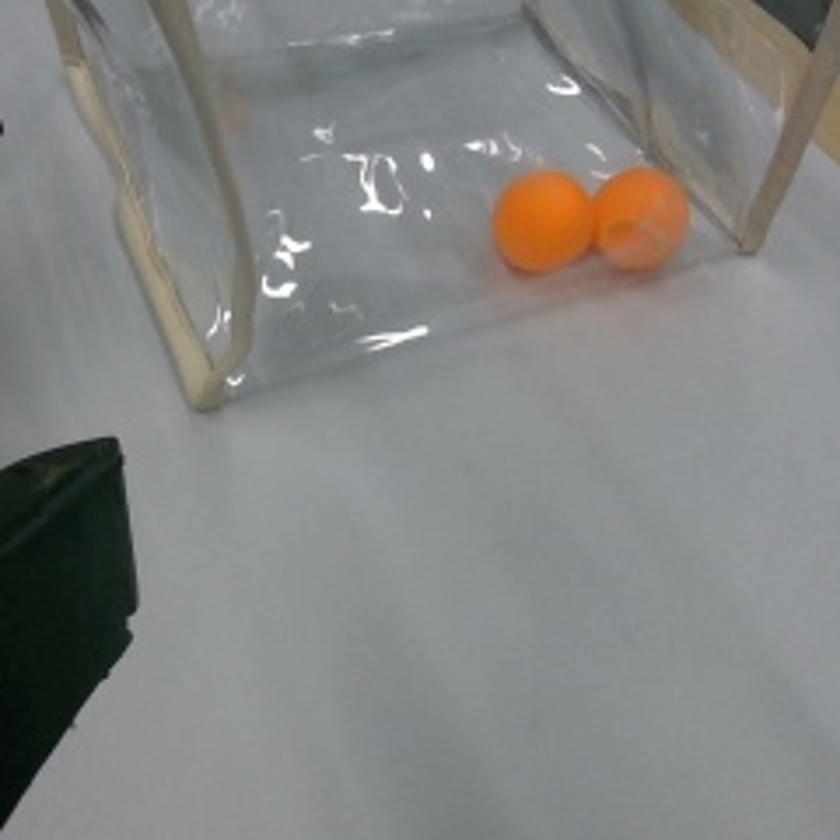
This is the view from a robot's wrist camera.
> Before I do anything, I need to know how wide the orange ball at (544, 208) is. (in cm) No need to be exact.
Approx. 4 cm
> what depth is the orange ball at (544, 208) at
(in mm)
Approx. 289 mm
